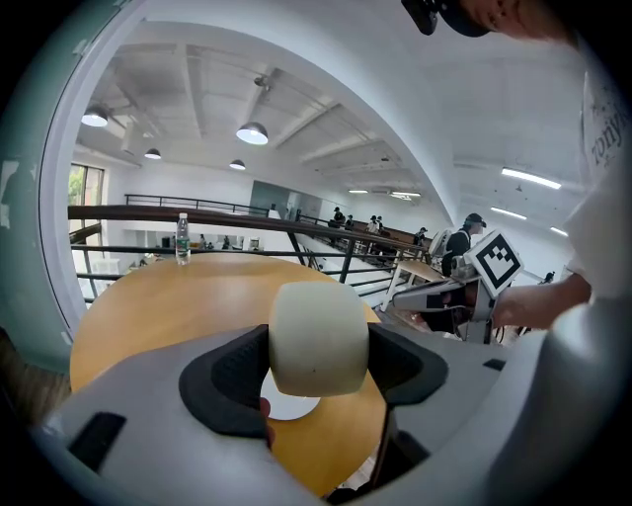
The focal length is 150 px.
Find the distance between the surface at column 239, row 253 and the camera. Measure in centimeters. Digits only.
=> 85.3
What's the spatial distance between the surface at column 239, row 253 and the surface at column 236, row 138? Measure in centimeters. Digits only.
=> 630.0
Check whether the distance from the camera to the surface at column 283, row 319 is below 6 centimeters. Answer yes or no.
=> no
